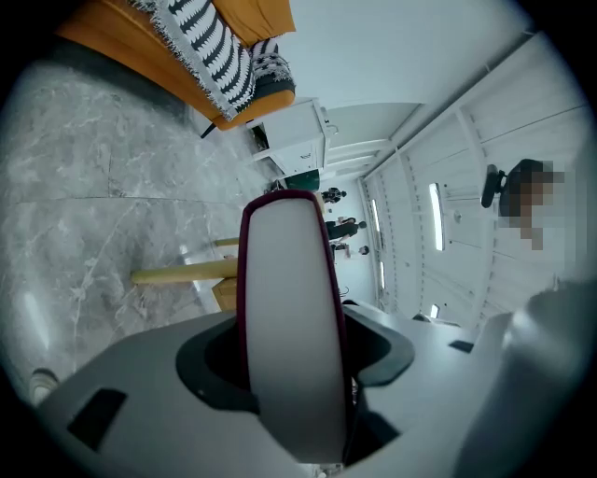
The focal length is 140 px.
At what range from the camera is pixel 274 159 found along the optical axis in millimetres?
1469

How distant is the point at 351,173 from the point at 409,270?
3.665 meters

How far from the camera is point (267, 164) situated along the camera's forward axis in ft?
5.870

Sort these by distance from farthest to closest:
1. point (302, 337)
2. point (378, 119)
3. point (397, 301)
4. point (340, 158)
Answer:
point (397, 301) > point (340, 158) > point (378, 119) > point (302, 337)

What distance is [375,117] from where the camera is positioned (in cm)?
170.8

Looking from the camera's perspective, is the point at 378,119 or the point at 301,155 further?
the point at 378,119

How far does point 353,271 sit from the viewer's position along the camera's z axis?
5.477 m

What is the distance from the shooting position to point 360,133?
2.268 meters

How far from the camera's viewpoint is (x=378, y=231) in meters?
4.873

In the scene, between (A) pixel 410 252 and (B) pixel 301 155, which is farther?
(A) pixel 410 252

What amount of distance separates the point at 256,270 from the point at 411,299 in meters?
5.351

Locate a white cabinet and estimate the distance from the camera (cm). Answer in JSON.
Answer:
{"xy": [295, 130], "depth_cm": 121.7}

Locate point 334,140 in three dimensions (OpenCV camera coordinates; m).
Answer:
(0.766, -1.961, 2.432)

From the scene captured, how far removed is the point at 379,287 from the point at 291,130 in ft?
20.934

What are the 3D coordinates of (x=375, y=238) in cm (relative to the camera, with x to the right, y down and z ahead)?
(317.4, -0.5, 520.0)

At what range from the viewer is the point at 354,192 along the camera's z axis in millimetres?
5271

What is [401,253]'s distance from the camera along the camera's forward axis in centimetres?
395.9

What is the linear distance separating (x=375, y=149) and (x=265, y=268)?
3899mm
